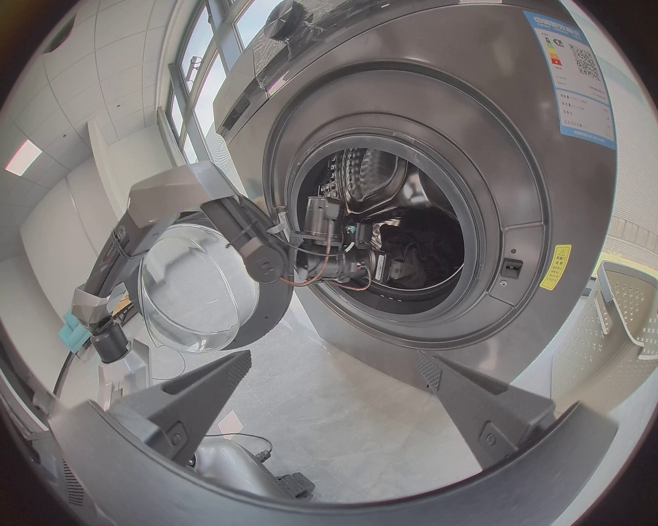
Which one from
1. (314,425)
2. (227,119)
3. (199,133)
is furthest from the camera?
(199,133)

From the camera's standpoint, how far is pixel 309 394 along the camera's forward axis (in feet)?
1.650

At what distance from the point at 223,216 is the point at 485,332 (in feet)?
1.250

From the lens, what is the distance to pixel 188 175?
0.521 feet

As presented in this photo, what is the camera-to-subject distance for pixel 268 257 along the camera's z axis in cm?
21.7

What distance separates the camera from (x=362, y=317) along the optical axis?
1.288 feet

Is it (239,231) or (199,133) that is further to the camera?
(199,133)

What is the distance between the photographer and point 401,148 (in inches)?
5.79

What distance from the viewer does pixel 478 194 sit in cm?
12.9

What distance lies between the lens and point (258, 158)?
0.919ft

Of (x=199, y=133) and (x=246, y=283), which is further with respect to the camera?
(x=199, y=133)

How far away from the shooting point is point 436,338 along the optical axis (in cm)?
27.3

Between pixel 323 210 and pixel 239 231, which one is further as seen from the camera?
pixel 323 210

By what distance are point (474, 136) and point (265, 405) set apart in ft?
2.609

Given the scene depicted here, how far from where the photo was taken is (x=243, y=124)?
0.248m

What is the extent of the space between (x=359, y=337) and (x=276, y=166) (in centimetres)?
43.6

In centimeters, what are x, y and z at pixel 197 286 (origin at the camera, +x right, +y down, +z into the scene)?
(-25.0, 4.4, 28.6)

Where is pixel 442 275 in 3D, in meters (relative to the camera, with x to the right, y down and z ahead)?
(0.213, 0.024, 0.304)

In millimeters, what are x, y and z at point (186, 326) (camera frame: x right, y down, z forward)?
(-290, 130, 287)

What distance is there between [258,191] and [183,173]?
0.642 ft

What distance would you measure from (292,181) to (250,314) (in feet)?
1.010

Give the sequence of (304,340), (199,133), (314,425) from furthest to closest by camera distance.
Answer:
(199,133), (304,340), (314,425)

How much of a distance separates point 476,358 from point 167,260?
0.580 metres
